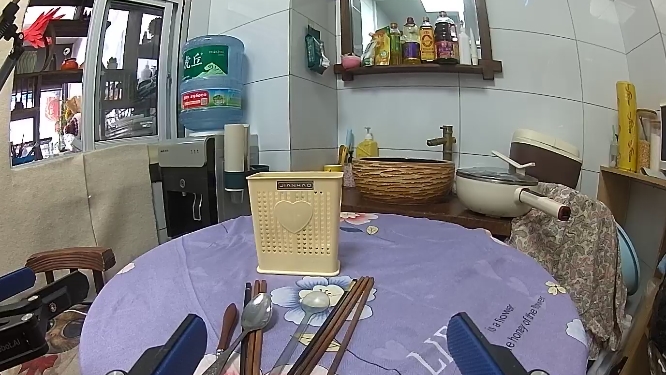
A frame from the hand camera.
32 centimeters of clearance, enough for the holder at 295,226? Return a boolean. True
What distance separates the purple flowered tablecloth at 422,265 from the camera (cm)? 46.7
